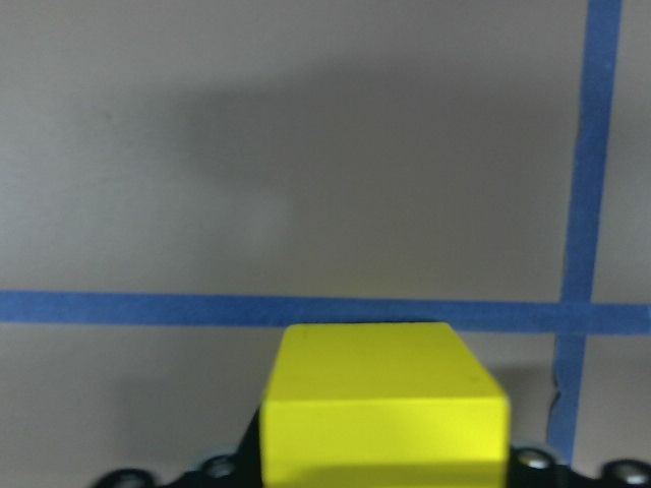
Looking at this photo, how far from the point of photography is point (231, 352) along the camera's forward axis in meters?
0.159

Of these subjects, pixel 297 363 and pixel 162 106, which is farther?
pixel 162 106

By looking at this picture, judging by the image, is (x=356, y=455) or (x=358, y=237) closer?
(x=356, y=455)

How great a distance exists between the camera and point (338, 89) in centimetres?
14.6

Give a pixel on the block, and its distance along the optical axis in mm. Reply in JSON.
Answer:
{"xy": [383, 412], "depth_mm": 104}

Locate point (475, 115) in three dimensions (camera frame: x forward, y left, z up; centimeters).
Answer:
(14.8, -4.6, 4.0)

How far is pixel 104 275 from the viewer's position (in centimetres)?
15.4

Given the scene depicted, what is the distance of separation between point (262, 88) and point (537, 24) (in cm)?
8.7

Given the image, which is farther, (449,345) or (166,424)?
(166,424)

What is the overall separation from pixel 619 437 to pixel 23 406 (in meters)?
0.208

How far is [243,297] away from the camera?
0.156 m

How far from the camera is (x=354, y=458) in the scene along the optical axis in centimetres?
10.5

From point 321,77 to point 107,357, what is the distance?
0.378 ft

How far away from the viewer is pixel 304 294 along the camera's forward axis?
156 mm

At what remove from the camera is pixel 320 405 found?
104mm

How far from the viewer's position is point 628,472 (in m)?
0.105

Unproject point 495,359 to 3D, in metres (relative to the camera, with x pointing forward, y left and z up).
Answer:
(0.162, -0.057, -0.040)

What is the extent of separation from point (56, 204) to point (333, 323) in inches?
3.84
